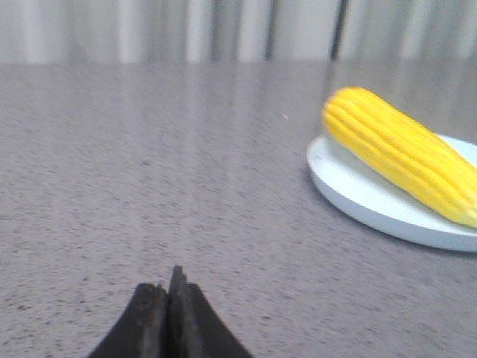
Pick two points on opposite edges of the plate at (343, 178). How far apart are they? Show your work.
Real size ~ 13.3 cm
Opposite edges: (307, 155), (456, 249)
Apparent size = sqrt((456 - 307)**2 + (249 - 155)**2) = 176 px
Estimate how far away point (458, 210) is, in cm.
33.7
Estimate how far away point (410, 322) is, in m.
0.265
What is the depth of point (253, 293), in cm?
28.0
